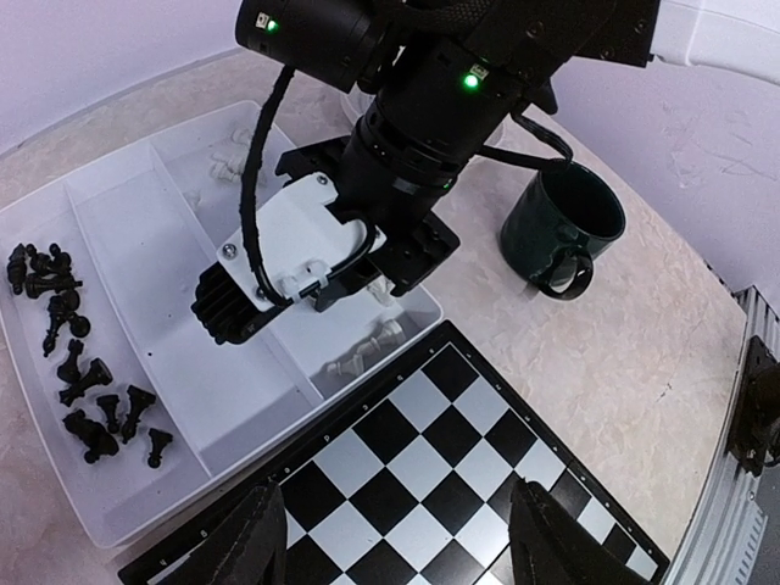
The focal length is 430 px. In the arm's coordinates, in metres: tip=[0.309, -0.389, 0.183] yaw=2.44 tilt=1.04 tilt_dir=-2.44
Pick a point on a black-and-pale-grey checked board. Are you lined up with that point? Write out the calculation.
Black-and-pale-grey checked board: pixel (396, 484)
Going straight down, the gripper lands at: (326, 522)
Error right in the picture ≈ 0.042 m
Error up in the picture ≈ 0.025 m
Picture right, in the arm's axes = (cos(yaw), sin(yaw)) = (cos(2.44), sin(2.44)) = (-0.764, 0.645)
Picture up, in the arm's axes = (-sin(yaw), cos(yaw)) = (-0.645, -0.764)
Move = error right · picture right + error up · picture up = 0.042 · (-0.764, 0.645) + 0.025 · (-0.645, -0.764) = (-0.048, 0.008) m
Goal = tip + move = (0.309, -0.389) + (-0.048, 0.008) = (0.261, -0.381) m
Length of the move = √((-0.048)² + 0.008²) = 0.049 m
Lined up (within 0.02 m)? 0.049 ≥ 0.02, so no
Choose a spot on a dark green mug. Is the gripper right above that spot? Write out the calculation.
Dark green mug: pixel (542, 246)
Going straight down, the gripper lands at: (326, 522)
Error right in the picture ≈ 0.161 m
Error up in the picture ≈ 0.201 m
Picture right, in the arm's axes = (cos(yaw), sin(yaw)) = (cos(2.44), sin(2.44)) = (-0.764, 0.645)
Picture up, in the arm's axes = (-sin(yaw), cos(yaw)) = (-0.645, -0.764)
Move = error right · picture right + error up · picture up = 0.161 · (-0.764, 0.645) + 0.201 · (-0.645, -0.764) = (-0.253, -0.050) m
Goal = tip + move = (0.309, -0.389) + (-0.253, -0.050) = (0.056, -0.439) m
Length of the move = √((-0.253)² + (-0.050)²) = 0.258 m
Lined up (within 0.02 m)? 0.258 ≥ 0.02, so no
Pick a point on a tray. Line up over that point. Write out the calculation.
Tray: pixel (141, 216)
Going straight down, the gripper lands at: (326, 522)
Error right in the picture ≈ -0.164 m
Error up in the picture ≈ 0.212 m
Picture right, in the arm's axes = (cos(yaw), sin(yaw)) = (cos(2.44), sin(2.44)) = (-0.764, 0.645)
Picture up, in the arm's axes = (-sin(yaw), cos(yaw)) = (-0.645, -0.764)
Move = error right · picture right + error up · picture up = -0.164 · (-0.764, 0.645) + 0.212 · (-0.645, -0.764) = (-0.011, -0.268) m
Goal = tip + move = (0.309, -0.389) + (-0.011, -0.268) = (0.298, -0.657) m
Length of the move = √((-0.011)² + (-0.268)²) = 0.268 m
Lined up before moving (within 0.02 m)? 0.268 ≥ 0.02, so no
